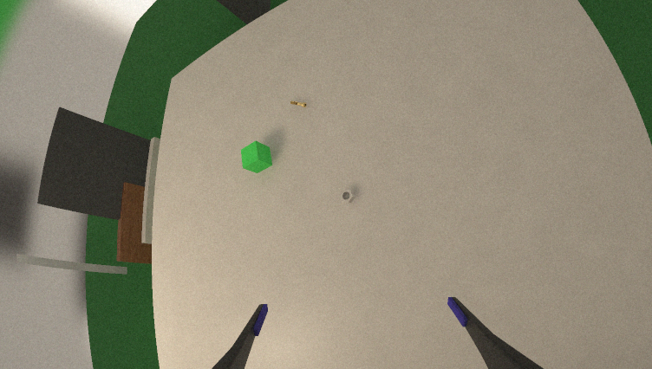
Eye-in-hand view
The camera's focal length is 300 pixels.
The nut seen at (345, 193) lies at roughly 18.5 inches from the camera.
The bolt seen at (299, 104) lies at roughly 22.0 inches from the camera.
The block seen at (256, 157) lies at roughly 21.2 inches from the camera.
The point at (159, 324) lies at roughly 26.8 inches from the camera.
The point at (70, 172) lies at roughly 60.4 inches from the camera.
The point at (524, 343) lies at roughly 11.5 inches from the camera.
